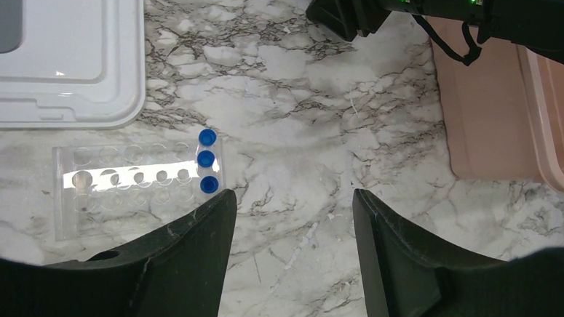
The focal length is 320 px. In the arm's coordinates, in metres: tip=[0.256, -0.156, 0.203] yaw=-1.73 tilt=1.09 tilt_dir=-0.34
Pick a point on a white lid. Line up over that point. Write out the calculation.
White lid: at (73, 72)
Going straight down, the gripper lands at: (242, 207)
Error right in the picture: about -0.155 m
Error up in the picture: about 0.117 m
Picture right, in the arm's axes = (cos(yaw), sin(yaw)) = (cos(-1.73), sin(-1.73)) = (-0.159, -0.987)
Picture up, in the arm's axes = (-sin(yaw), cos(yaw)) = (0.987, -0.159)
Move = error right * picture right + error up * picture up = -0.155 * (-0.159, -0.987) + 0.117 * (0.987, -0.159) = (0.140, 0.134) m
New position = tip + move = (0.256, -0.156) + (0.140, 0.134) = (0.396, -0.022) m
Distance to move = sqrt(0.140^2 + 0.134^2) = 0.194 m
Lined up to begin with (within 0.02 m)? 0.194 >= 0.02, so no
